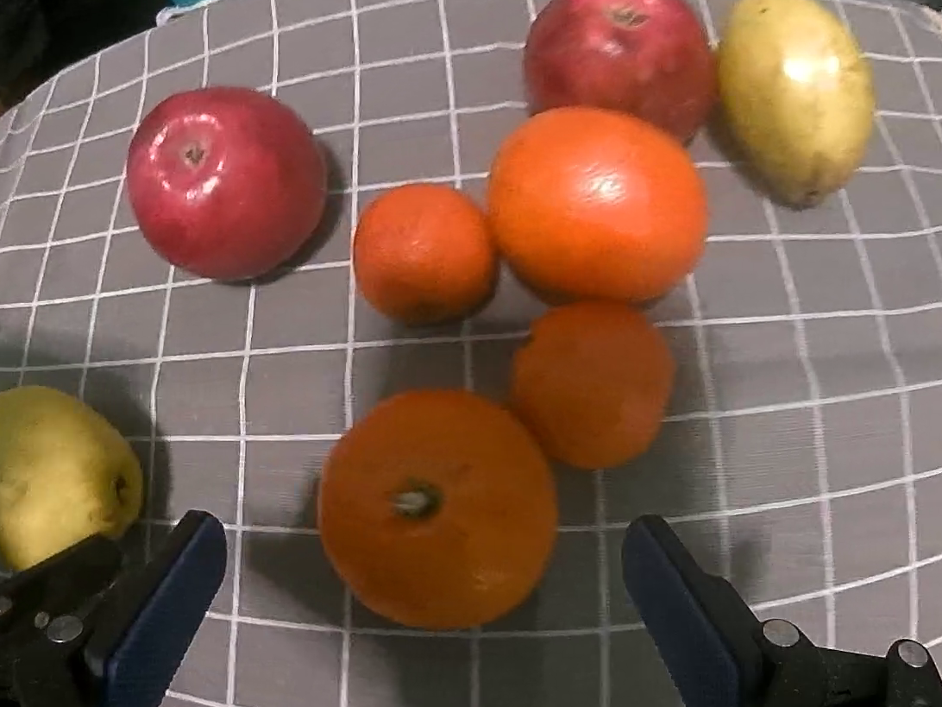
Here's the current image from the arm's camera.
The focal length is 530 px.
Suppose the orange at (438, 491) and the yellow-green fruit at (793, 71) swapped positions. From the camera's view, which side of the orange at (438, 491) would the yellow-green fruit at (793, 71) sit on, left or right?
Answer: Left.
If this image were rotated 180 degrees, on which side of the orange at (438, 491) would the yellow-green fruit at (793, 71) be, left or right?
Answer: Left.
